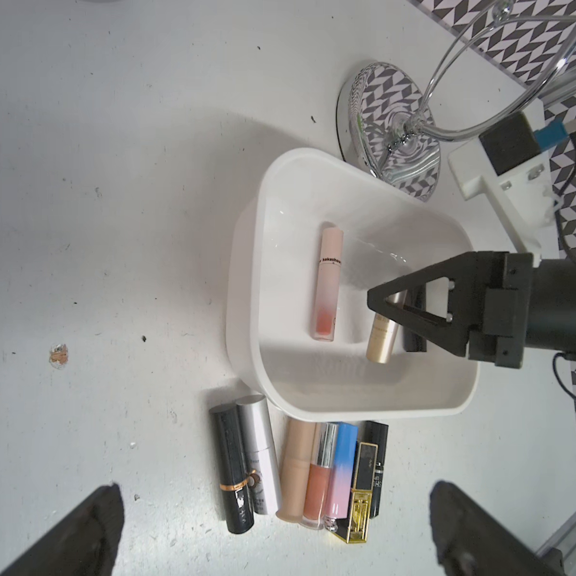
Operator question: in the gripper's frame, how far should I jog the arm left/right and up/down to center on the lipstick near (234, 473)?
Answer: 0.8 inches to the left, then 4.3 inches down.
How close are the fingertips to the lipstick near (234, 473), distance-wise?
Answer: 5.6 inches.
